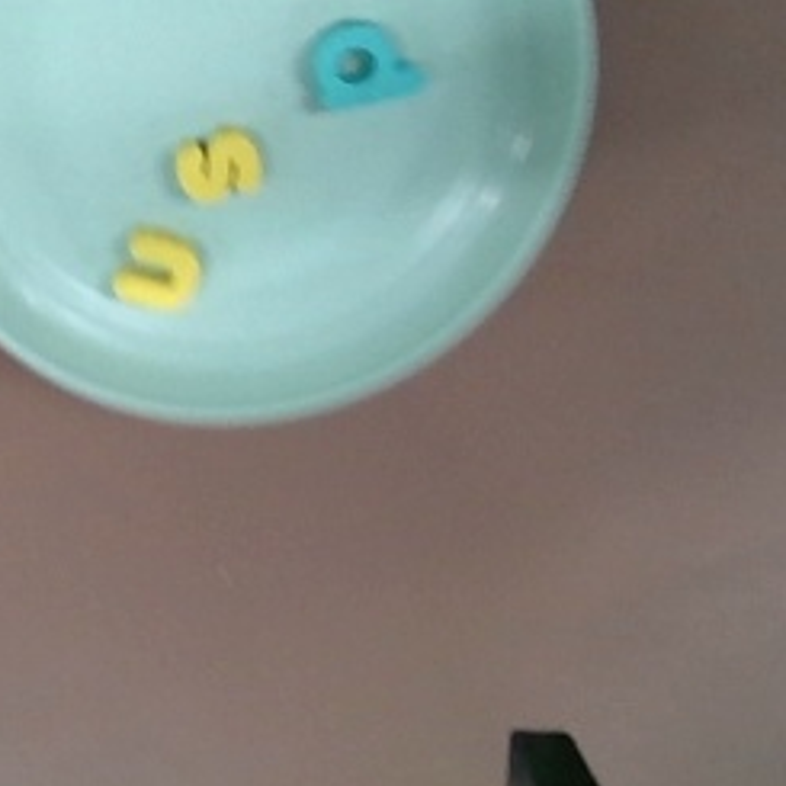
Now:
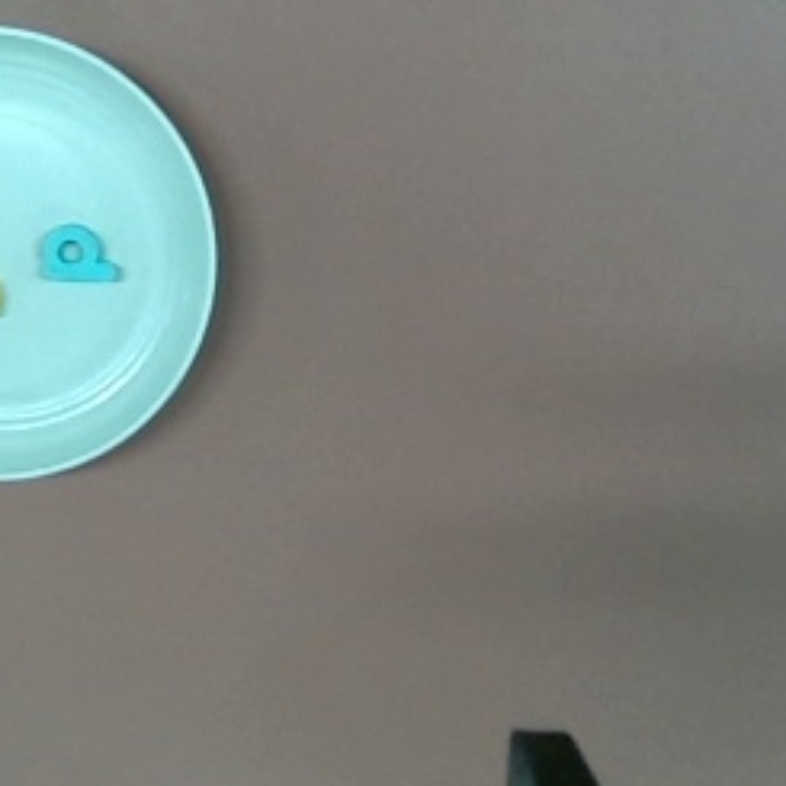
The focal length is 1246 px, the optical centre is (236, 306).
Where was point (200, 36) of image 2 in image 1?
out of view
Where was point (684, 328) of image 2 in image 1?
out of view
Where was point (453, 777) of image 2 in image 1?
out of view
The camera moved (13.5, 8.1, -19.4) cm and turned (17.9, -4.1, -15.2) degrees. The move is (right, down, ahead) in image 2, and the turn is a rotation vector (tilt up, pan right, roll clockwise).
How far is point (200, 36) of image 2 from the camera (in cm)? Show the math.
Match in image 1: out of view, so can't triangulate
Depth: about 54.6 cm
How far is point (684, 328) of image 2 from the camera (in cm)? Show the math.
Match in image 1: out of view, so can't triangulate
Depth: about 56.7 cm
